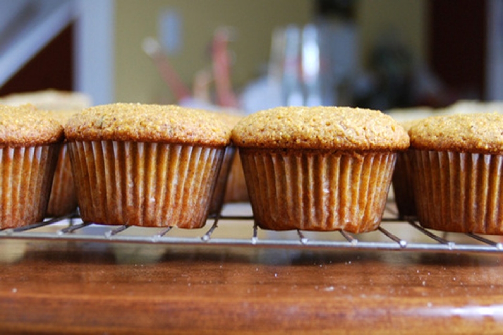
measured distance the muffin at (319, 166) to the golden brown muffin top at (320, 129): 0.02m
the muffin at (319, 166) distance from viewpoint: 0.34m
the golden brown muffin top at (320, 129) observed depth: 0.33m
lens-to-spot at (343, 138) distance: 0.33m
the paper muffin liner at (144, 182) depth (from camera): 0.35m
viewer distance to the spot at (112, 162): 0.34m
